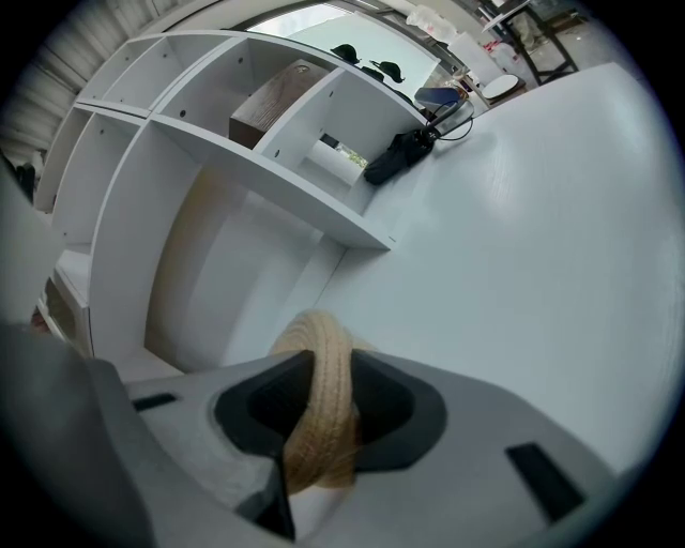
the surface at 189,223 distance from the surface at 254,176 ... 40.6 cm
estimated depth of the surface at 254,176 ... 23.7 cm
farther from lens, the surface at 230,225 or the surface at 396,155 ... The surface at 230,225
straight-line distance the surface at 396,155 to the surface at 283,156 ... 23.4 cm
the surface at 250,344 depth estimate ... 54.5 cm
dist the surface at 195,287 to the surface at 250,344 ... 29.2 cm
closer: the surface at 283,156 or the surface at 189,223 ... The surface at 283,156
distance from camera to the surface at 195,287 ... 46.2 cm
